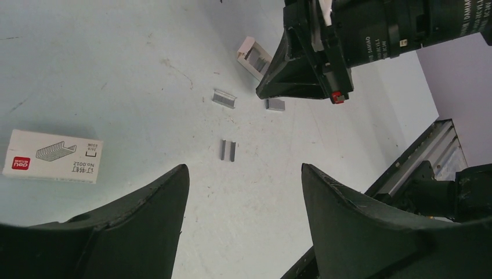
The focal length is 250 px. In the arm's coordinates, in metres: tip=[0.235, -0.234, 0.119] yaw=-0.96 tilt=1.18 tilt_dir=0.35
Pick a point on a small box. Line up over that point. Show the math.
Small box: at (50, 157)
Where the gripper would land: (183, 180)
Gap right in the picture ≈ -0.104 m
Gap up in the picture ≈ 0.012 m
Picture right, in the arm's axes = (cos(yaw), sin(yaw)) = (cos(-0.96), sin(-0.96)) = (0.574, -0.819)
Picture up, in the arm's axes = (-sin(yaw), cos(yaw)) = (0.819, 0.574)
Move = gap right × picture right + gap up × picture up = -0.104 × (0.574, -0.819) + 0.012 × (0.819, 0.574) = (-0.050, 0.092) m
Goal = tip + move = (0.235, -0.234) + (-0.050, 0.092) = (0.185, -0.142) m
Length of the move = √((-0.050)² + 0.092²) = 0.105 m
Lined up to begin with (within 0.02 m)? 0.105 ≥ 0.02, so no
